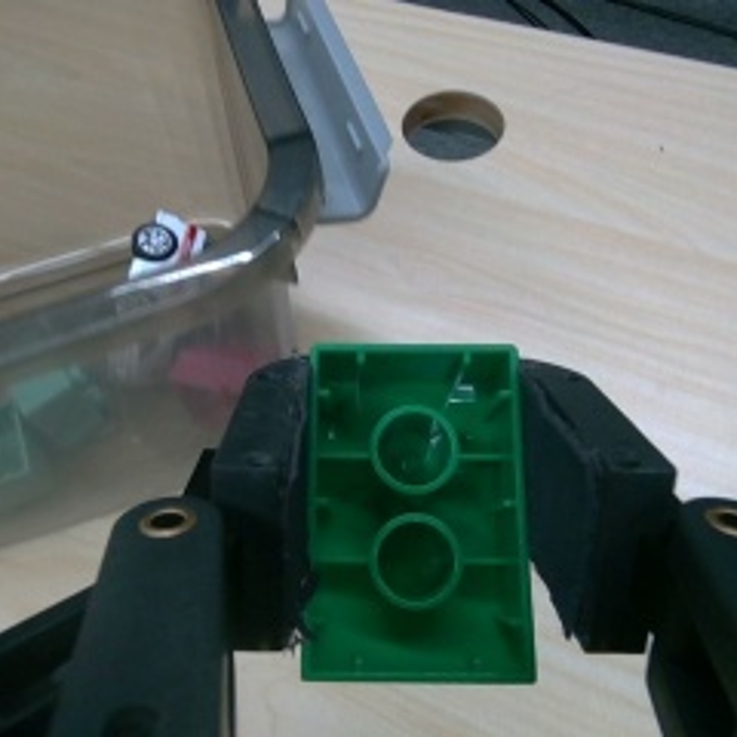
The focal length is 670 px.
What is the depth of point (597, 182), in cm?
30.0
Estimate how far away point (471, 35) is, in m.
0.359
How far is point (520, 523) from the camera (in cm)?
8.6
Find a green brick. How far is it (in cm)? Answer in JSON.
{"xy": [416, 615], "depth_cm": 8.6}
